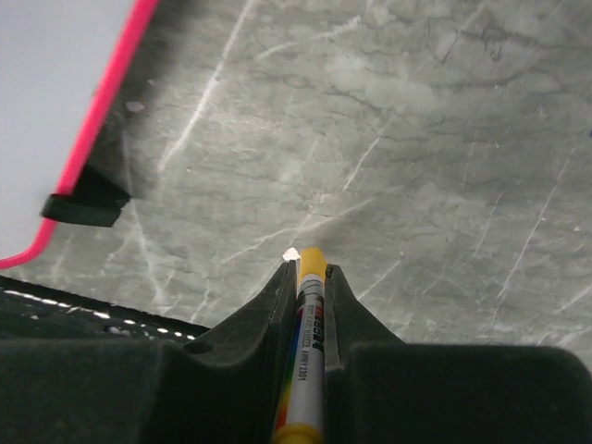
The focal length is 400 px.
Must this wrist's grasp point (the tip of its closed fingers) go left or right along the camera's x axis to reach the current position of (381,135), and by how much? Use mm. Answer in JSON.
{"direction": "right", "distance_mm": 33}

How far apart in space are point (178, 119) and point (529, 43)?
155 mm

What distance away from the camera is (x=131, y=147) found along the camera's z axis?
204 millimetres

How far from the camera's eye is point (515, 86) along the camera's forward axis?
15.9 cm

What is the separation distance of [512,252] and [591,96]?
0.081 metres

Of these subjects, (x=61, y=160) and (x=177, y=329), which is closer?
(x=61, y=160)

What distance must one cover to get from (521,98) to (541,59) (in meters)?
0.016

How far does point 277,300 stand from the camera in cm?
10.4

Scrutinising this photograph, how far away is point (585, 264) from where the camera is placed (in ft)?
0.635

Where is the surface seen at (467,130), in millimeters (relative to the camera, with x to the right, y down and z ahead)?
(76, -40, 171)

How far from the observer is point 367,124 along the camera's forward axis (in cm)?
17.8

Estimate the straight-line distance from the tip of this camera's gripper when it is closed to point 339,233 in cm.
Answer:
6.4

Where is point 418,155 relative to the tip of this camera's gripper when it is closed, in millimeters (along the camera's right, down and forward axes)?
(50, -48, 32)

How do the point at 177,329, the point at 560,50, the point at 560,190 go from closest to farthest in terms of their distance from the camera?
the point at 560,50
the point at 560,190
the point at 177,329

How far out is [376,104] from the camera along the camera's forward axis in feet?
0.566

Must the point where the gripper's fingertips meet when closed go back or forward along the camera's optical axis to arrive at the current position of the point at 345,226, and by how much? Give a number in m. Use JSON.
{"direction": "forward", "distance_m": 0.057}

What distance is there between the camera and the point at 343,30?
160mm

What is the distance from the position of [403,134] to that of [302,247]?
8.0 centimetres

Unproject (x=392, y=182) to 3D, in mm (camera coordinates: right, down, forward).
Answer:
(47, -19, 190)

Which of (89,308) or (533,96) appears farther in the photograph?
(89,308)

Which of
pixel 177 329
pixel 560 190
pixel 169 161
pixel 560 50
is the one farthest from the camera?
pixel 177 329

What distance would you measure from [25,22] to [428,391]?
0.547 feet

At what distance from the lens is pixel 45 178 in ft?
0.597

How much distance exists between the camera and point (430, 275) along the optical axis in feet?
0.700

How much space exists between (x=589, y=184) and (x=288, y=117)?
5.59 inches

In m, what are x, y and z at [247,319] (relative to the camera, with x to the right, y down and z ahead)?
(-0.011, 0.022, 0.091)

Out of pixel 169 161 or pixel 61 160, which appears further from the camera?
pixel 169 161
